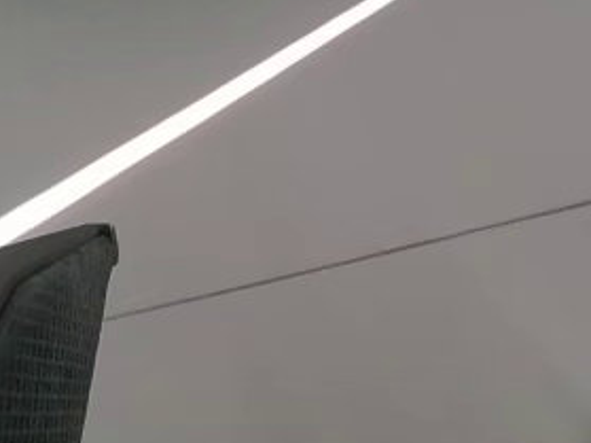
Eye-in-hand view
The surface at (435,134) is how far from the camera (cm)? 30.6 cm
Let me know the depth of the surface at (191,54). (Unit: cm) 37.1 cm
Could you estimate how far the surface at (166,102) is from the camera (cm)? 34.5 cm
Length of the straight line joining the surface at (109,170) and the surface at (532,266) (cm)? 15.9 cm
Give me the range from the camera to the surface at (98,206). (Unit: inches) 11.9 in
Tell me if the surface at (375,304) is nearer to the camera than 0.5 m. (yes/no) Yes
